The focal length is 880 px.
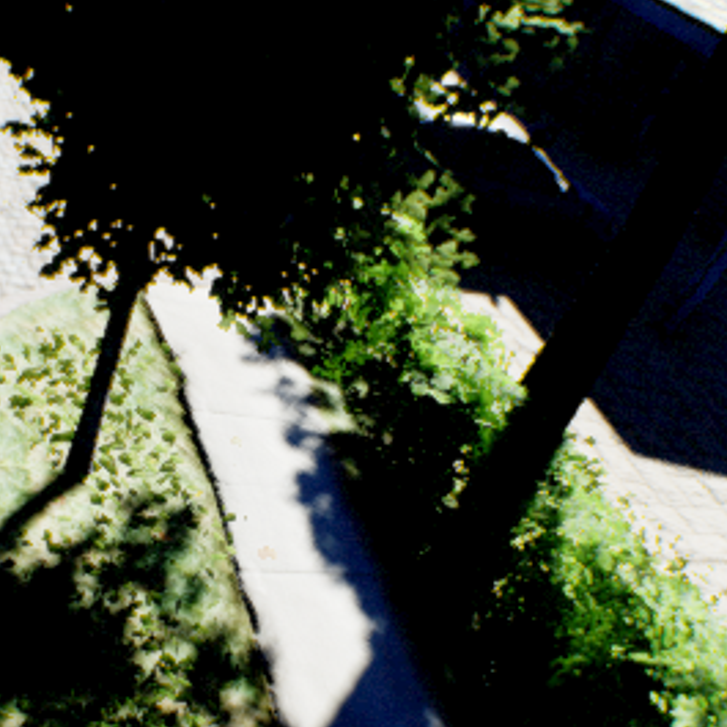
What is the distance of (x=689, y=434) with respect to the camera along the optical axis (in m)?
10.3

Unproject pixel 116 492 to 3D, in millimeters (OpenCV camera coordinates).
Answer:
(-1698, 885, 5738)

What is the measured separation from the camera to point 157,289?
824 cm

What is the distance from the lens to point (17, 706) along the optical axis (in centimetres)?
418

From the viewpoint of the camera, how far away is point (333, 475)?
6.95 meters

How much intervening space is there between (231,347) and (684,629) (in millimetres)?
4529

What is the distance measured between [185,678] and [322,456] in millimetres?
2645

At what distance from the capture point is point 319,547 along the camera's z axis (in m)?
6.19

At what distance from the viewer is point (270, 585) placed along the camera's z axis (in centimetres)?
568

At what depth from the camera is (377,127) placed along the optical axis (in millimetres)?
3781

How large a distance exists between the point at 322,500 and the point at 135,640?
2.12m

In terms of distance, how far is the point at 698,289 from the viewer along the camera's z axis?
40.0 ft

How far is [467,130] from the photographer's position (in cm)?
1115

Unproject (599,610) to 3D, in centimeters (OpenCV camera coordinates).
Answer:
(128, 140, 504)

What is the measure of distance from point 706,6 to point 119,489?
11.1 metres

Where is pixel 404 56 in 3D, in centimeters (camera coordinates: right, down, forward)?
(11, -104, 325)
